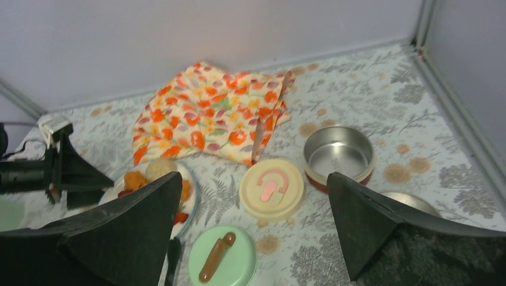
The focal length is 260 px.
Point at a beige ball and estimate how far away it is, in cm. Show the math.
Location: (162, 166)
Endpoints: (145, 174), (172, 162)
Span in pixels = √((172 − 145)² + (174 − 162)²) = 30 px
Physical span ≈ 6.2 cm
Depth = focal length × physical span ÷ span in pixels = 260 × 6.2 ÷ 30 = 53.7 cm
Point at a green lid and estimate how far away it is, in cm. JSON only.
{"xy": [236, 268], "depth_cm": 37.3}
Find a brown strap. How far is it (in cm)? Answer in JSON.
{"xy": [224, 243], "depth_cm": 38.3}
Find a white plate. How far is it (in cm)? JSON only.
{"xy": [188, 207], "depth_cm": 47.4}
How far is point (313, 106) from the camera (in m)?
0.566
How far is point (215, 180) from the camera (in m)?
0.510
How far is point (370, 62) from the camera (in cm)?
61.0
